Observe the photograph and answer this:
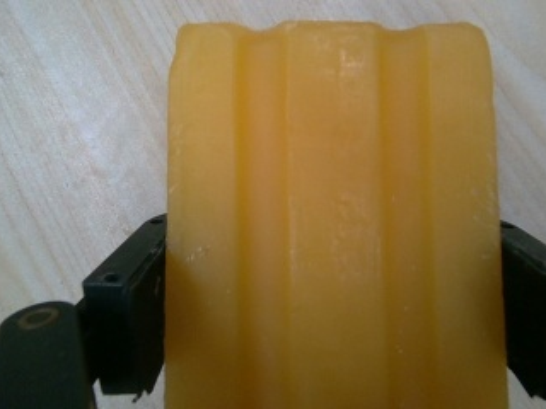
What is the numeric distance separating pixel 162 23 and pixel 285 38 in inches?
2.27

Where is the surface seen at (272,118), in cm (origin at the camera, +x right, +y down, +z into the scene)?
(0.0, -1.7, 7.3)

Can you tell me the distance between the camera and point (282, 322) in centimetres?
7.1

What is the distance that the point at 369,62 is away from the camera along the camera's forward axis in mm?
72

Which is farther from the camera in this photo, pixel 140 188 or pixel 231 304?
pixel 140 188

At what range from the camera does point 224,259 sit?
7.3 centimetres

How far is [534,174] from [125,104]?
0.407 ft

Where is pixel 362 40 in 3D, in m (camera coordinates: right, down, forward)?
(0.018, -0.033, 0.073)

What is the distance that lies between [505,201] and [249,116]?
8.3 centimetres

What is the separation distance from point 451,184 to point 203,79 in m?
0.05

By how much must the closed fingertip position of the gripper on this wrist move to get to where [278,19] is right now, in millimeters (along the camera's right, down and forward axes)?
(-11, -63, 1)

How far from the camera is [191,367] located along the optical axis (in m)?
0.07

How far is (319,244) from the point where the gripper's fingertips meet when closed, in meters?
0.04

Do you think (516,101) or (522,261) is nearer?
(522,261)

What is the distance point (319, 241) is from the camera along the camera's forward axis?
0.07m

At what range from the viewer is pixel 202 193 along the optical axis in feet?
0.24

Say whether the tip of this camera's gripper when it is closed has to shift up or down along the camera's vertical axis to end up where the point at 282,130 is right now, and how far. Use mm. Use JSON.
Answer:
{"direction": "up", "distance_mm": 21}

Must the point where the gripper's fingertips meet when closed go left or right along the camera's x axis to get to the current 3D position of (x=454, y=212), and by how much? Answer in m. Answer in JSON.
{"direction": "right", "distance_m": 0.022}

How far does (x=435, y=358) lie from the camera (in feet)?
0.23

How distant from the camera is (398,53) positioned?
0.07 metres

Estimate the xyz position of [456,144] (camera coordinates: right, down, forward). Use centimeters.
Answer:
(3.6, -1.2, 7.1)

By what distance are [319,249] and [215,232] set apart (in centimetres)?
2.1

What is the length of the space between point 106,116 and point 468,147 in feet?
0.32

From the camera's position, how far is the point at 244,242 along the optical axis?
0.07 meters

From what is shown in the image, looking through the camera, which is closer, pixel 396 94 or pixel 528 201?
pixel 396 94
